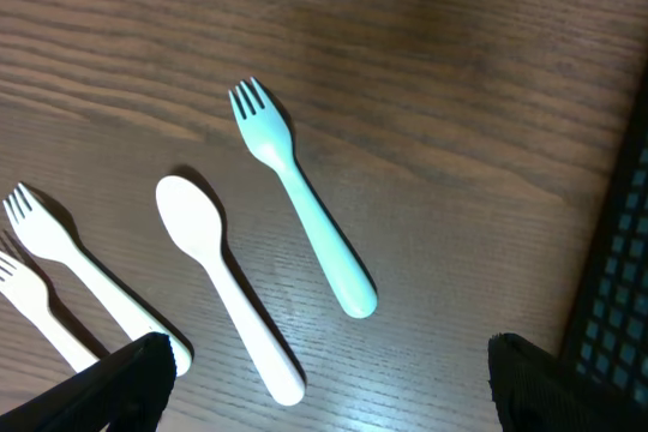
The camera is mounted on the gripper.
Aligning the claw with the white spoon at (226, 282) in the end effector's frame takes 6.0 cm left and 7.0 cm down.
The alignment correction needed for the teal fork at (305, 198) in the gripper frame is 1.1 cm left and 2.1 cm down.
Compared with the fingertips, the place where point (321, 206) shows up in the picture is higher.
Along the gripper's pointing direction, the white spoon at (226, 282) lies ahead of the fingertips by 12.7 cm.
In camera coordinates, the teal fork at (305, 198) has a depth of 23.4 cm.
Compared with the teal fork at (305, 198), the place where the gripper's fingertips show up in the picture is lower.
